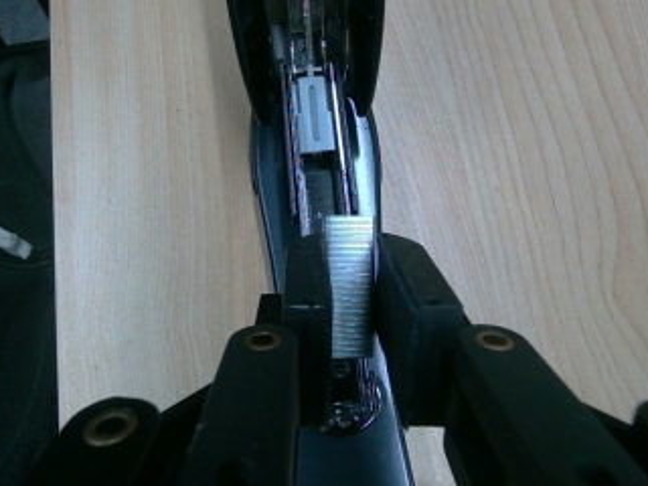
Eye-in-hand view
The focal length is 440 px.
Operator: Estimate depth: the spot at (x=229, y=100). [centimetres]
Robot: It's 20.0 centimetres away.
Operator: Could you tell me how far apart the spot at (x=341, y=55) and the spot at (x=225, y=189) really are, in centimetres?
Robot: About 7.3 centimetres, straight-line.
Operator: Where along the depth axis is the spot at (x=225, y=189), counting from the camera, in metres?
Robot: Somewhere near 0.190 metres.
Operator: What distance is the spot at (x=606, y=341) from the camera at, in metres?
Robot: 0.176 metres.
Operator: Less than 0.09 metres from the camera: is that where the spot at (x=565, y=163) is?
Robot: no
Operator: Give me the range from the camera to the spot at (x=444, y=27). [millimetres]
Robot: I'd estimate 209 millimetres.
